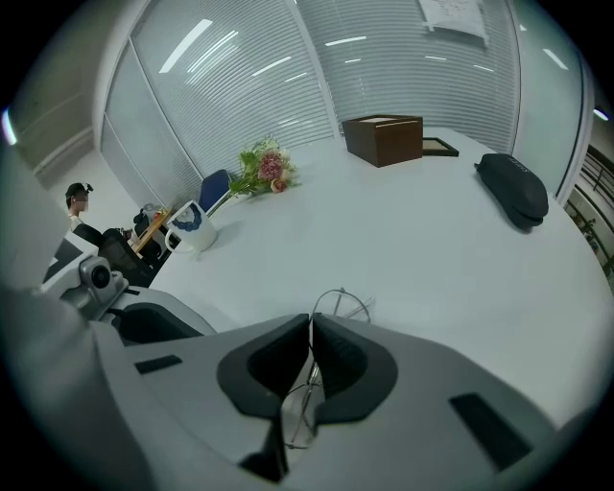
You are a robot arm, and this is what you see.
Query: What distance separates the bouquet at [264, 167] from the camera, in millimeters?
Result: I'd estimate 293 mm.
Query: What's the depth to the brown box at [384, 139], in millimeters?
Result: Close to 239 mm.
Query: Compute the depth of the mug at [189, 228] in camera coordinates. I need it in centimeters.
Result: The mug at [189, 228] sits about 22.6 cm away.
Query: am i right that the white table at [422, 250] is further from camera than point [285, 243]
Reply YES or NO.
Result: NO
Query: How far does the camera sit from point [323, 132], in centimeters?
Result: Around 62.5 cm.
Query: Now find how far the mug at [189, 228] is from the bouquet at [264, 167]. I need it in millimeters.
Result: Straight line: 200 mm.
